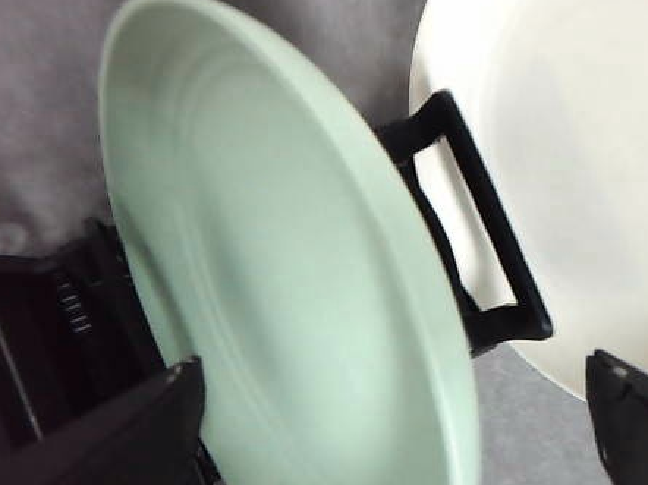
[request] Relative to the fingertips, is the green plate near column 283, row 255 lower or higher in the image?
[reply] Higher.
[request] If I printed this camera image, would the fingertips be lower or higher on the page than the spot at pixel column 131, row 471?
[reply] Higher.
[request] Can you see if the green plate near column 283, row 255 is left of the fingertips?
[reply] Yes.
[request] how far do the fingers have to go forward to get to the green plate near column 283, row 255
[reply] 8.3 cm.
